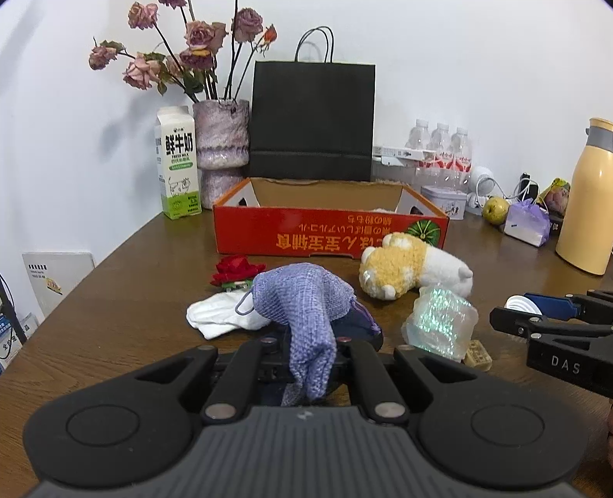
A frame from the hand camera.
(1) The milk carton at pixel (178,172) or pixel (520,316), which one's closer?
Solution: pixel (520,316)
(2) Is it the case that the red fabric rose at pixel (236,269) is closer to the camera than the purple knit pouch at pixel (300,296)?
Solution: no
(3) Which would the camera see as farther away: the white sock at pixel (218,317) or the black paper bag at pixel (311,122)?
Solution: the black paper bag
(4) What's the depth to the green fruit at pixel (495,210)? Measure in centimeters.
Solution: about 56.8 cm
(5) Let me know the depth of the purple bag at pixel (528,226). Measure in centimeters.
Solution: about 48.9 cm
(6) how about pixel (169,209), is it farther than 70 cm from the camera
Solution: no
